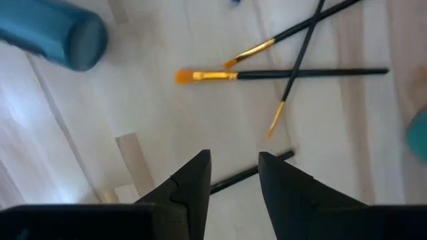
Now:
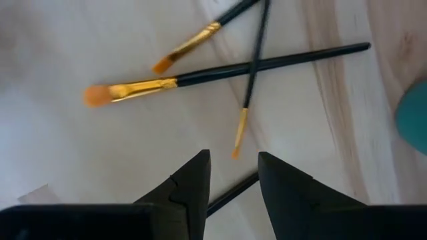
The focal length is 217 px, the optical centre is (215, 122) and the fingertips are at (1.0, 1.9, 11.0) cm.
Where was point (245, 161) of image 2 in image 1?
[275, 142]
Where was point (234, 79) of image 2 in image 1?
[278, 81]
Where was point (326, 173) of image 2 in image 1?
[339, 166]
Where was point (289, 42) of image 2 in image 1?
[323, 60]
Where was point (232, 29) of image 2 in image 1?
[283, 46]
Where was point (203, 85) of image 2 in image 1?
[255, 82]
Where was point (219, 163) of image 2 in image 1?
[255, 140]
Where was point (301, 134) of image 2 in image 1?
[322, 130]
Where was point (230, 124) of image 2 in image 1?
[269, 112]
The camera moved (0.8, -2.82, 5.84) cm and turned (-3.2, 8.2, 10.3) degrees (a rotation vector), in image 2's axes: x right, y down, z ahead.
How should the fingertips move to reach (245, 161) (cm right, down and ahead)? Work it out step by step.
In image 1: (275, 142)
Lens distortion: small
Without the rotation = (275, 142) rotated by (3.2, -8.2, -10.3) degrees = (244, 122)
Parallax in y = 122 - 161 = -39 px
Pixels from centre = 122 - 122 = 0 px
Depth = (focal length · move down - pixels from centre · move ahead) / parallax = (217 · (-2.82) - 0 · 5.84) / (-39) = (-611.94 - 0) / (-39) = -611.94 / (-39) = 15.7 cm
Right of the camera = (x - centre x) · depth / focal length = (245 - 215) · 15.7 / 217 = 2.2 cm
Down from the camera = (y - centre y) · depth / focal length = (161 - 122) · 15.7 / 217 = 2.8 cm
Offset = (right, down, depth) - fingertips = (2.2, 2.8, 15.7) - (1.0, 1.9, 11.0) = (1.2, 0.9, 4.7) cm
Is that point where the fingertips would close? no
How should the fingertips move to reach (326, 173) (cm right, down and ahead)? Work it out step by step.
In image 1: (339, 166)
Lens distortion: small
Without the rotation = (339, 166) rotated by (3.2, -8.2, -10.3) degrees = (304, 133)
Parallax in y = 133 - 173 = -40 px
Pixels from centre = 133 - 122 = 11 px
Depth = (focal length · move down - pixels from centre · move ahead) / parallax = (217 · (-2.82) - 11 · 5.84) / (-40) = (-611.94 - 64.24) / (-40) = -676.18 / (-40) = 16.9 cm
Right of the camera = (x - centre x) · depth / focal length = (326 - 215) · 16.9 / 217 = 8.6 cm
Down from the camera = (y - centre y) · depth / focal length = (173 - 122) · 16.9 / 217 = 4.0 cm
Offset = (right, down, depth) - fingertips = (8.6, 4.0, 16.9) - (1.0, 1.9, 11.0) = (7.6, 2.1, 5.9) cm
Is that point where the fingertips would close? no
